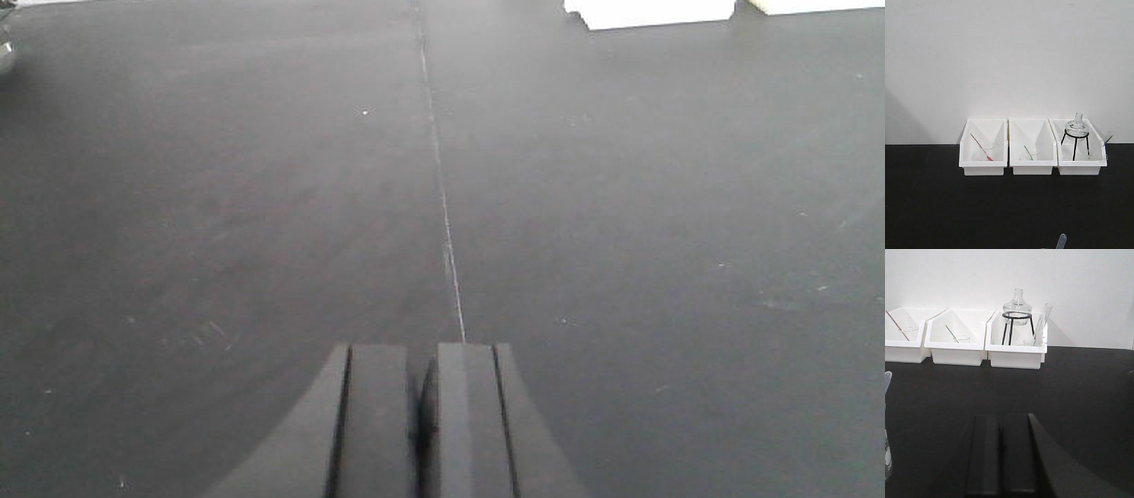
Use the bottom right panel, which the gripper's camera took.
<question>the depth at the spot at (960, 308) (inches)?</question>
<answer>32.4 in</answer>
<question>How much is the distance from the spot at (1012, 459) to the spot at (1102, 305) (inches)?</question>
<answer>31.1 in</answer>
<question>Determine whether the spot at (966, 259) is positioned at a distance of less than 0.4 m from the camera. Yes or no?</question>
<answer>no</answer>
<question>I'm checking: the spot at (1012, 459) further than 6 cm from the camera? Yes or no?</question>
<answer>yes</answer>
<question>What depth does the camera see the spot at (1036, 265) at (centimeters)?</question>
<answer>75.3 cm</answer>
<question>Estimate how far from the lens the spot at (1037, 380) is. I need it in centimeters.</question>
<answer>60.4 cm</answer>
